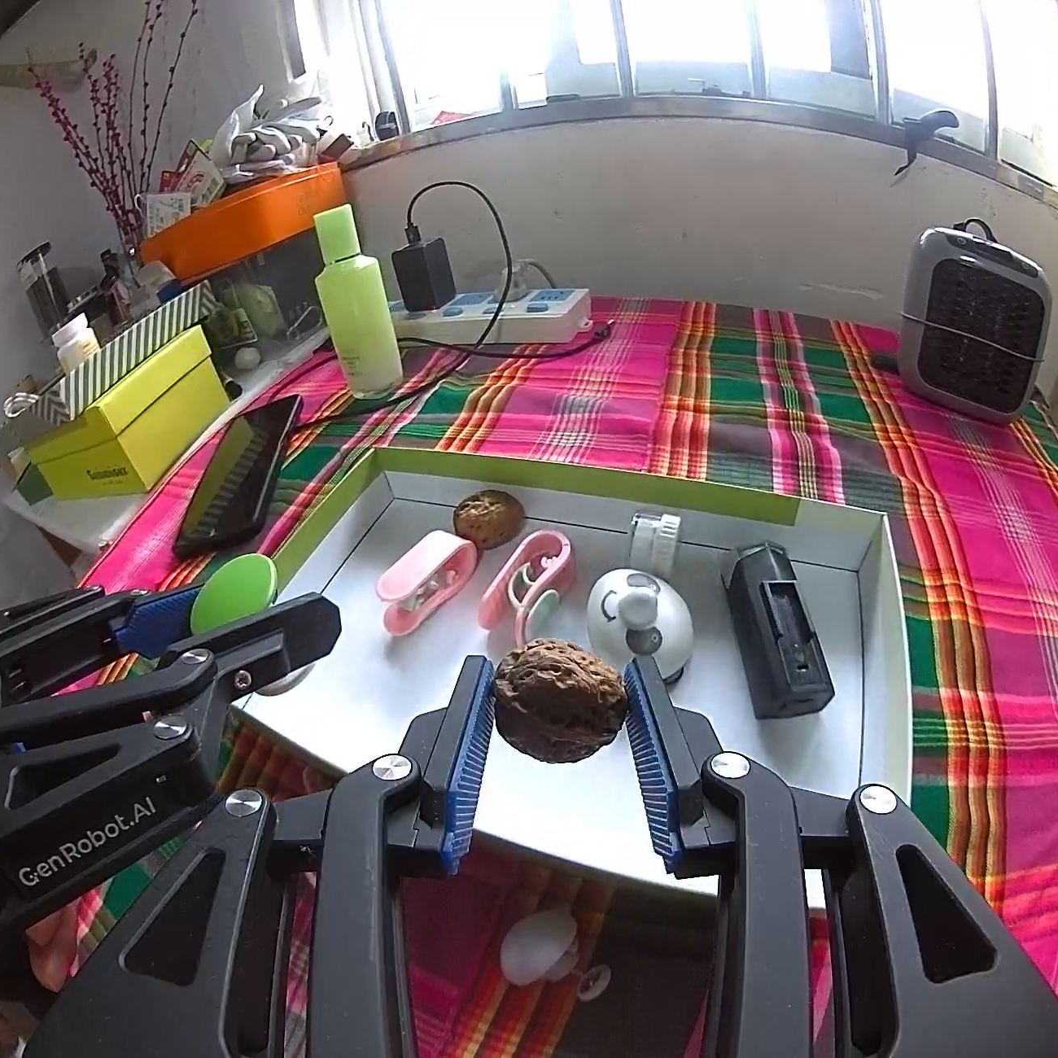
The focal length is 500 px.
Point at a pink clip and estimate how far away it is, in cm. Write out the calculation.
Pixel: (427, 581)
Edge pixels: (384, 613), (468, 541)
Apparent span = √((468 - 384)² + (613 - 541)²) = 111 px
Real span ≈ 4.6 cm
Depth = focal length · real span / apparent span = 500 · 4.6 / 111 = 20.7 cm
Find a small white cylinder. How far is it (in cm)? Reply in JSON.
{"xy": [657, 535], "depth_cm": 18.4}
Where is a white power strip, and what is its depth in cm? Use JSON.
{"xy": [500, 312], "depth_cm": 38.9}
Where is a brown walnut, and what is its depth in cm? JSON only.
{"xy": [561, 711], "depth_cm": 10.2}
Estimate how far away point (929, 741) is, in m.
0.13
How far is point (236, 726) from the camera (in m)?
0.17
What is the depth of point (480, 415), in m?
0.31
